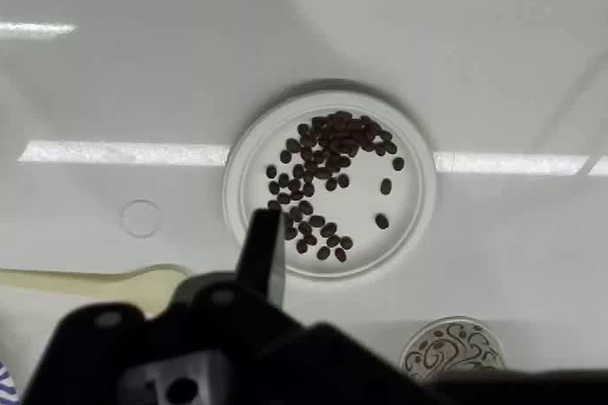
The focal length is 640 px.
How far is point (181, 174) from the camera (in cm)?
44.8
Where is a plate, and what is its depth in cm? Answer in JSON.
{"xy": [351, 205], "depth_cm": 46.9}
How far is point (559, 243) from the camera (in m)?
0.509
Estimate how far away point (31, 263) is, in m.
0.455
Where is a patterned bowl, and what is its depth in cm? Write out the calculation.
Position in the image: (452, 345)
Endpoints: (402, 354), (496, 340)
Size in pixels = sqrt((496 - 402)^2 + (354 - 340)^2) = 95 px
Real size: about 7.4 cm
Distance = focal length * real size / size in pixels = 640 * 7.4 / 95 = 49.9 cm
